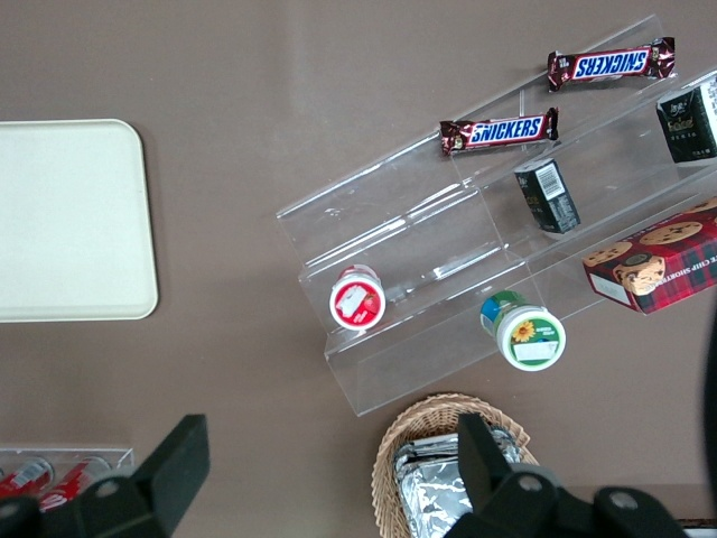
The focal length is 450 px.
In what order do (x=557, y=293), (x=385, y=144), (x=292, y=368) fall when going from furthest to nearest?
(x=292, y=368) > (x=385, y=144) > (x=557, y=293)

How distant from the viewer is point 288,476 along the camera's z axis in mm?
635

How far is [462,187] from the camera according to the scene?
1.832 feet

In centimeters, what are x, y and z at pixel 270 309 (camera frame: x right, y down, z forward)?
(-12.7, 5.9, 59.4)

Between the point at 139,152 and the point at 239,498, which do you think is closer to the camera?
the point at 139,152

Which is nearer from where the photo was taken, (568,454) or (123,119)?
(123,119)

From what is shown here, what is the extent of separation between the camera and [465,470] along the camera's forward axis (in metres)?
0.130

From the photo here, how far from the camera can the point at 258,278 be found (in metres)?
0.585

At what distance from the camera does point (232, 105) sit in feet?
1.798

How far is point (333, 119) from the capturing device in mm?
550

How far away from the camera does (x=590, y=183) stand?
0.557 metres

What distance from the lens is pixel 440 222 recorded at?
22.38 inches

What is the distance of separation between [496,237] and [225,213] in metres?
0.349

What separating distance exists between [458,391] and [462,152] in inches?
12.62

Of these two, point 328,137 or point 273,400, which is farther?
point 273,400

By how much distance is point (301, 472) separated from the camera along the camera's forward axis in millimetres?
634

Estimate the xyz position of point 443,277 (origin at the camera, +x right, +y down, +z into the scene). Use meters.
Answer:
(0.101, 0.015, 0.581)

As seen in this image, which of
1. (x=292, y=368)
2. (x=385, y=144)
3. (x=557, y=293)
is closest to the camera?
(x=557, y=293)

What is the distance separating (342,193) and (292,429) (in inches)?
13.19

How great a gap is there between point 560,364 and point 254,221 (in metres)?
0.450

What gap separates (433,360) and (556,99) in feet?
1.146

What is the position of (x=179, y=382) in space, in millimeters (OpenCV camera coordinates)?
(-255, 161, 613)

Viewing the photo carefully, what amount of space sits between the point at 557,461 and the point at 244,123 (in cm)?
62.2
